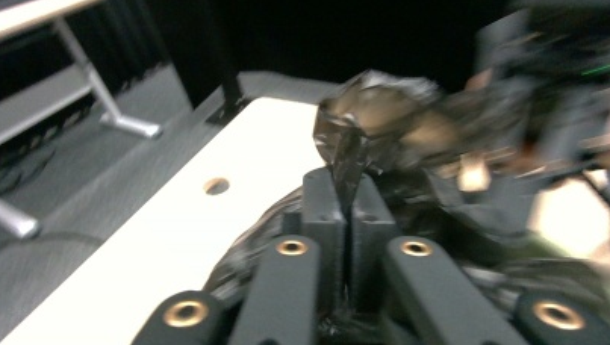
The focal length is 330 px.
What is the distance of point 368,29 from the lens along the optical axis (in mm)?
1340

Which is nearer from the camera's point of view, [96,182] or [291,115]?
[291,115]

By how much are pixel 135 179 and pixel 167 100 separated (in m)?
0.719

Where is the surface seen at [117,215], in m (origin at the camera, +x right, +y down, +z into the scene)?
(-0.816, 0.188, 1.419)

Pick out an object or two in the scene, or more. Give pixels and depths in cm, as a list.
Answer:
- bag [348,162]: 9.4 cm

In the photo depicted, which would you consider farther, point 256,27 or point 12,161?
point 12,161

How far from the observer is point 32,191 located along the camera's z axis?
1617 millimetres

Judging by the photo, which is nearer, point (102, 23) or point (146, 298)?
point (146, 298)

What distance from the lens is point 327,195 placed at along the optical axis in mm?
93

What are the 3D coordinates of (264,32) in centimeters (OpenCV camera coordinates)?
(-20.2, -68.9, 161.4)

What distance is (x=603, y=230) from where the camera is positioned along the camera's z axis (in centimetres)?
38.2

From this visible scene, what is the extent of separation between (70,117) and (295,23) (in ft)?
5.314

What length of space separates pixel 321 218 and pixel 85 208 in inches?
68.11

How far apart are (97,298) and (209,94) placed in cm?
142.8

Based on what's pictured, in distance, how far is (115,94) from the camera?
2251 mm

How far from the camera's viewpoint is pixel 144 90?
88.94 inches

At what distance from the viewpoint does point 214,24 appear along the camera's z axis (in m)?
1.474

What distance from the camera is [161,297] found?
39.8 centimetres
